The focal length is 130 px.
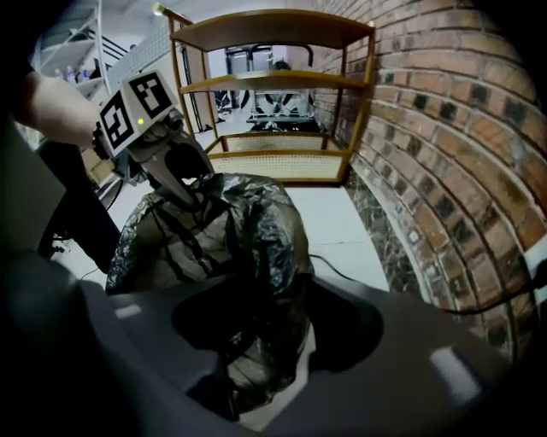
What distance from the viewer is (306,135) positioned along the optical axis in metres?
0.66

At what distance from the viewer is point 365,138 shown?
417 millimetres

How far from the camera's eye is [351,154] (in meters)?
0.47

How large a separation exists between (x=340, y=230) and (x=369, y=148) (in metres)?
0.34

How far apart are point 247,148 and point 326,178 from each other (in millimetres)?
495

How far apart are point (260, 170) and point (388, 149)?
1.602 ft

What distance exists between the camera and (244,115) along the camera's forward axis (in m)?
1.03

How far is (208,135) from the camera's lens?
1.51m

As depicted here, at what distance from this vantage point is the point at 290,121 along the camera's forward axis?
104.9 centimetres

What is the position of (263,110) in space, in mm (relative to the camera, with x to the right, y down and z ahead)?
(-105, -969, 1018)

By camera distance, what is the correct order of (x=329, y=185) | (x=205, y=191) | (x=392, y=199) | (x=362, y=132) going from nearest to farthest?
(x=205, y=191)
(x=392, y=199)
(x=362, y=132)
(x=329, y=185)

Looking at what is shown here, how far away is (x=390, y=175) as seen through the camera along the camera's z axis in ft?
1.05

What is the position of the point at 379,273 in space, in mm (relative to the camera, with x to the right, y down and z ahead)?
(334, 194, 323)

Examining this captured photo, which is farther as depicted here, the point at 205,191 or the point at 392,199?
the point at 392,199

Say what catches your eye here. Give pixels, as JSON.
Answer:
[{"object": "dark wire wastebasket", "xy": [171, 240]}, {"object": "bag", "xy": [255, 257]}]

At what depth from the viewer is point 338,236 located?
0.42m

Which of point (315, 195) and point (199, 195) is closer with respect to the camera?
point (199, 195)

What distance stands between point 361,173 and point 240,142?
66.6cm
